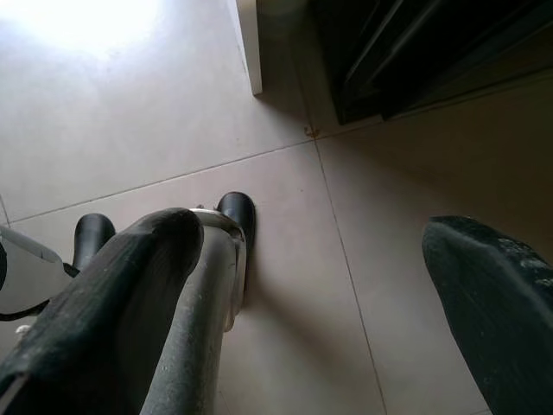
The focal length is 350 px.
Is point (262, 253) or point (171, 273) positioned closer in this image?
point (171, 273)

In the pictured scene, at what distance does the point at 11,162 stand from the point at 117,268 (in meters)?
0.717

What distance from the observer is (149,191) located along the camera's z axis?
0.625 m

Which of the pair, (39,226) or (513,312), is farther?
(39,226)

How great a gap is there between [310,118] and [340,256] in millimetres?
256

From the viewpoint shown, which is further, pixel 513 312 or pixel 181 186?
pixel 181 186

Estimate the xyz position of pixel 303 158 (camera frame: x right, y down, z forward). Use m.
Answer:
(0.048, -0.081, 0.629)

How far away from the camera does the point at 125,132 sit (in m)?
0.619

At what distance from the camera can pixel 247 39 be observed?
0.417 m

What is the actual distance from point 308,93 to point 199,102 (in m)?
0.197

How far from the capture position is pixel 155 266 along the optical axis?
72 mm

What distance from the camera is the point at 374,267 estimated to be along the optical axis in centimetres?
63.6

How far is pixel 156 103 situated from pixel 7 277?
39.2cm

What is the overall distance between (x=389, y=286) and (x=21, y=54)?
78.1cm

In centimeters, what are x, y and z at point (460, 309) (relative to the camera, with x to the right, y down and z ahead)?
(4.4, 2.5, 8.3)

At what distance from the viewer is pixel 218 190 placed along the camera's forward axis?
631mm

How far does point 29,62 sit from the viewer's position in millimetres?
612

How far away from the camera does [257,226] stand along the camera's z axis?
0.636m

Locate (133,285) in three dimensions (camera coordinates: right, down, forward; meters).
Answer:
(-0.026, 0.015, 0.063)

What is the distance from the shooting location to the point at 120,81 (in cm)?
61.5

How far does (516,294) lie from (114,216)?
2.150 feet
